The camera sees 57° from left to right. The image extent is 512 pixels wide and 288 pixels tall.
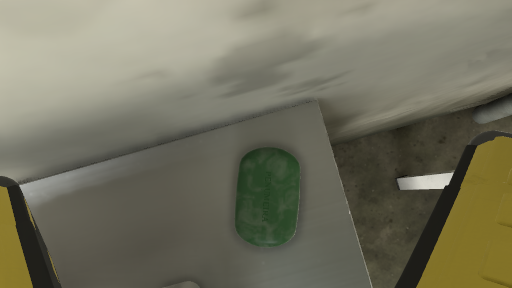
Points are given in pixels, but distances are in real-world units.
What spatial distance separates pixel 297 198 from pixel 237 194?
0.052 m

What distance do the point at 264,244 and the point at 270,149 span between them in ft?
0.267

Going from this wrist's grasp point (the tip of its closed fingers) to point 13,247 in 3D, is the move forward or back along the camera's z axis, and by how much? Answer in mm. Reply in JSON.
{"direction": "back", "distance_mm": 27}

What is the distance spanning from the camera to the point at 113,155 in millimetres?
462

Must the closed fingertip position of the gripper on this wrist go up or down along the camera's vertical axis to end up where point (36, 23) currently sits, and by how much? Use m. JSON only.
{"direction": "up", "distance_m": 0.057}

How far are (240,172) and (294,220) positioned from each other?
6.2 centimetres

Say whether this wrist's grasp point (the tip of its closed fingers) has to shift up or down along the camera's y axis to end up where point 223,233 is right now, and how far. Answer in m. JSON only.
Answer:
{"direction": "down", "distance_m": 0.065}

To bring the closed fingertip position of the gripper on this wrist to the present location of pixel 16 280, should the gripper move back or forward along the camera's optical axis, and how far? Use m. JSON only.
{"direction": "back", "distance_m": 0.036}

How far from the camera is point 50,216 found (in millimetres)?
444

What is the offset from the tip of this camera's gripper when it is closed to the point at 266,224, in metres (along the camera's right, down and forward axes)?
(0.012, 0.052, 0.284)

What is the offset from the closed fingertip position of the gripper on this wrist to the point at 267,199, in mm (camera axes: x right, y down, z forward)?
(13, 31, 285)

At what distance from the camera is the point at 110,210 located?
0.441 metres

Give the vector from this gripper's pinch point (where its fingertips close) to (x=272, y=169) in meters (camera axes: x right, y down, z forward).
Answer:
(0.017, 0.005, 0.288)

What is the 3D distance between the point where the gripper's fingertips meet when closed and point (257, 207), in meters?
0.288

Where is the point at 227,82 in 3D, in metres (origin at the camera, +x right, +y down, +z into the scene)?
(-0.018, -0.040, 0.305)

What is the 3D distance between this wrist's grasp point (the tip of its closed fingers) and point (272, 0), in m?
0.109

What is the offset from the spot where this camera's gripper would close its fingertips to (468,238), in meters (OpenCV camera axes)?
(0.038, -0.001, -0.040)

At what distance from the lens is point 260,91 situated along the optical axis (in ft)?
1.176

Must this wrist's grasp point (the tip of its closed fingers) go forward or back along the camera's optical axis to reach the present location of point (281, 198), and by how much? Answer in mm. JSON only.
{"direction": "forward", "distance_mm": 287}

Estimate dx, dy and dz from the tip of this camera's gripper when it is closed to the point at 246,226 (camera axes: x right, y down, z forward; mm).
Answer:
(-5, 53, 285)
